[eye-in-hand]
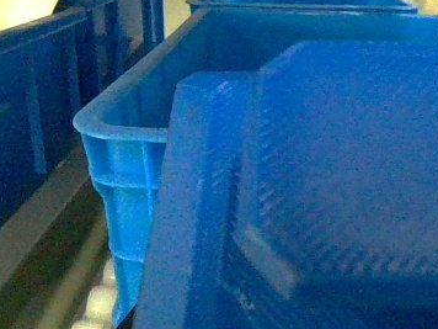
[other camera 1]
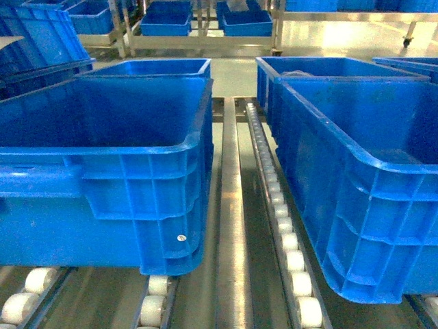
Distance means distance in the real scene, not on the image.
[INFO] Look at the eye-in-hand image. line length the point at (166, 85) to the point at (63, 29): 21.9 cm
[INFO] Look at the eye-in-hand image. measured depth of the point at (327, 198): 7.1 cm
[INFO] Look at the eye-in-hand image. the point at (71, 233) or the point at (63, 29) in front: the point at (71, 233)
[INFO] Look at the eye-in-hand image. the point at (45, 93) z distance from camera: 54.6 cm
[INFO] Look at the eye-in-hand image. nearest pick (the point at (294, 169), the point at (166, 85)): the point at (294, 169)
